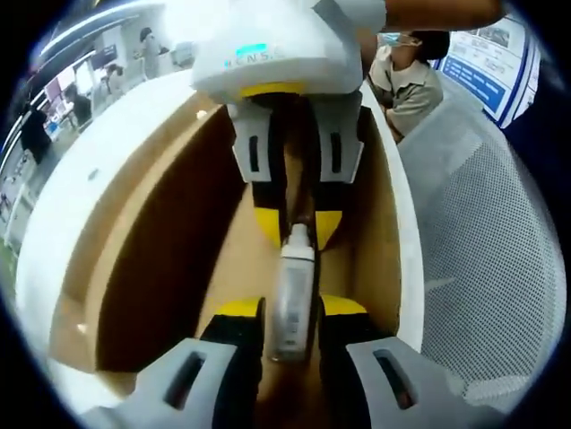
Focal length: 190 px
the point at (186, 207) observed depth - 0.14m
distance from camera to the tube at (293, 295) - 0.13m
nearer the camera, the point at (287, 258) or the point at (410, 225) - the point at (287, 258)
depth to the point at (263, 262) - 0.17m
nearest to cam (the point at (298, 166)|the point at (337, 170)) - the point at (337, 170)
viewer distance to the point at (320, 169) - 0.12m
